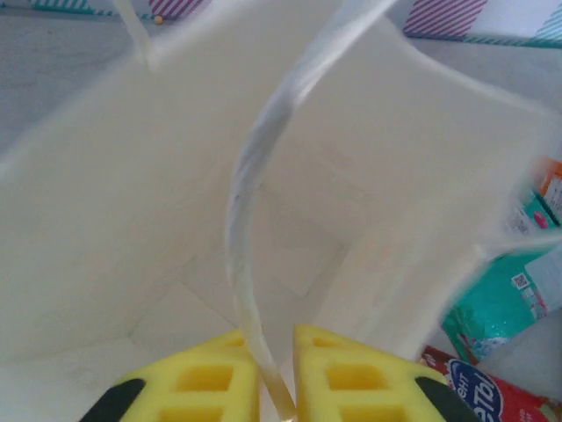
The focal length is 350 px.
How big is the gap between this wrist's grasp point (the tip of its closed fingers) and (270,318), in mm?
238

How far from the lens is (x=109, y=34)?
45.7 cm

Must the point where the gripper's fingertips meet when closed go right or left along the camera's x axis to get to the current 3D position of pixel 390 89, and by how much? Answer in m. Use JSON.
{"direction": "right", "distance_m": 0.059}

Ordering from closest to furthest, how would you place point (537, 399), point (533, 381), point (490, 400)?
1. point (490, 400)
2. point (537, 399)
3. point (533, 381)

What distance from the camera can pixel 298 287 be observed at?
13.06 inches

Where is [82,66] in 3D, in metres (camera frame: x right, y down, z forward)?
(-0.249, -0.187, 0.439)

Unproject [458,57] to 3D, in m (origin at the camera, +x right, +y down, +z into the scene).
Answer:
(0.242, -0.204, 0.452)

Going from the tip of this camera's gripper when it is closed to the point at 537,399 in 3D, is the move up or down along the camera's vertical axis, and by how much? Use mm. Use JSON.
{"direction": "down", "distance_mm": 127}

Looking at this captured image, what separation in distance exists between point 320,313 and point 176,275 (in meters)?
0.136

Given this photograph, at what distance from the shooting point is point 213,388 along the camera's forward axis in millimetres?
71

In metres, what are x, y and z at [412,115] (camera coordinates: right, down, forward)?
(0.073, -0.052, 0.185)

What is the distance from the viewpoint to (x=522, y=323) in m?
0.321

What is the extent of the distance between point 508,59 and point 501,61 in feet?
0.036

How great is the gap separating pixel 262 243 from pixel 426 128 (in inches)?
7.88

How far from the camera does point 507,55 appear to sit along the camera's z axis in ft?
1.491

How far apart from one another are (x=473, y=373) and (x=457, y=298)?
0.219 feet

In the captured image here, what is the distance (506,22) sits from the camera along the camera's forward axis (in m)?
0.450

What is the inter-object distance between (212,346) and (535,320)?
0.366 m

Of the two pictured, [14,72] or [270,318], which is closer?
[270,318]

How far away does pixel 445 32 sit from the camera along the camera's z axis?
0.471 meters

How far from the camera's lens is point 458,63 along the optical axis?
44.8cm

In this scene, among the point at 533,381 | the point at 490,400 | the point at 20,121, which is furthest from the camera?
the point at 20,121

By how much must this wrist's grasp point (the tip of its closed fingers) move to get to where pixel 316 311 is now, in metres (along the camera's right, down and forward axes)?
(0.037, 0.058, 0.229)

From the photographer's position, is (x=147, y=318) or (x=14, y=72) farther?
(x=14, y=72)

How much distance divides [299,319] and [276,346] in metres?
0.032

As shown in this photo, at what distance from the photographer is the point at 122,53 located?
447mm

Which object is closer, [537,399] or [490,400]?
[490,400]
